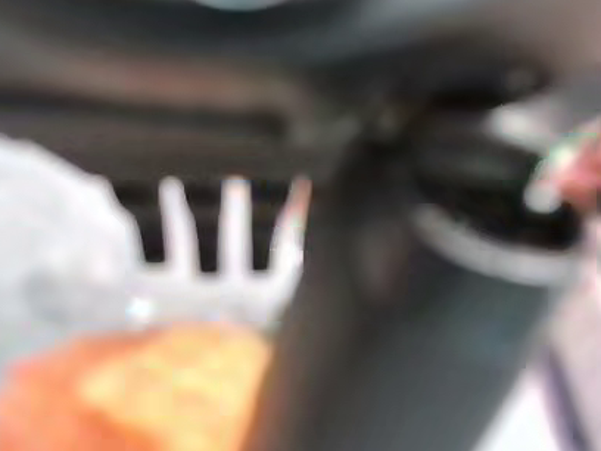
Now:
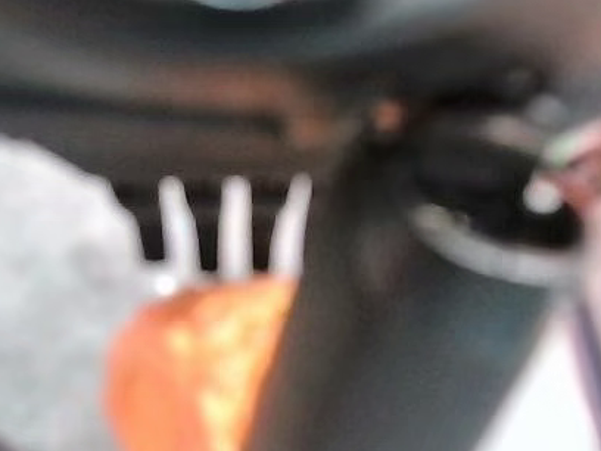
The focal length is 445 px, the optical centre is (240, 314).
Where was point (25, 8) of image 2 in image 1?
on the gripper
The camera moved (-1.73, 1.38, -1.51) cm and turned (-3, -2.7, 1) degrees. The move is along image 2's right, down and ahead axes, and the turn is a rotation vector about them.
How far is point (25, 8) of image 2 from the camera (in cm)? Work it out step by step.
In image 1: it moves with the camera, so can't triangulate
Depth by eye ≈ 4.0 cm
